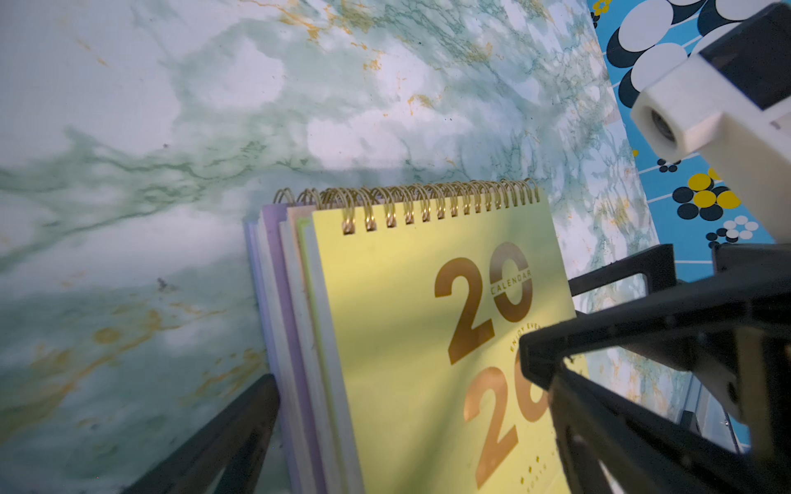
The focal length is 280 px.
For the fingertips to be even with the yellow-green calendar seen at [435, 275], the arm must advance 0.028 m.
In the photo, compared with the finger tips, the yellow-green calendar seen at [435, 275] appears higher.
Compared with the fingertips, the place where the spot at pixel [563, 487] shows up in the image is lower.
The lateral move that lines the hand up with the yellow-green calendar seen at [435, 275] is 0.010 m right.
